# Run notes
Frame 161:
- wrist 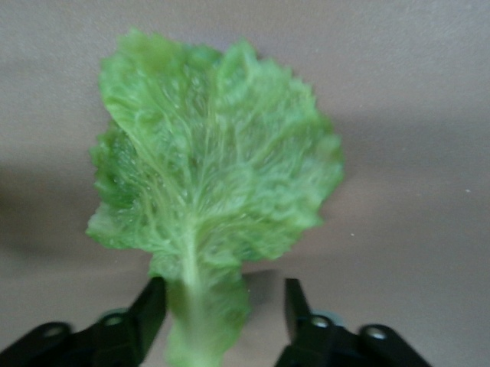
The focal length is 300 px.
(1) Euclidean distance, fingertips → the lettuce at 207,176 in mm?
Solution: 73 mm.
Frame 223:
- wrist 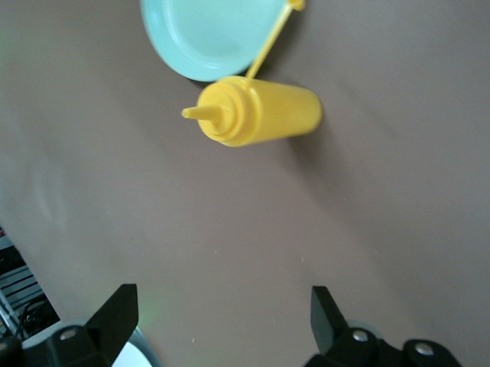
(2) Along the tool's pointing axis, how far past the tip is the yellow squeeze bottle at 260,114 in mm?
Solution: 43 mm.
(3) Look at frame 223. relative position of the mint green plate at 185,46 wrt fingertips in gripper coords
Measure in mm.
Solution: 63 mm left, then 206 mm up, then 225 mm forward.
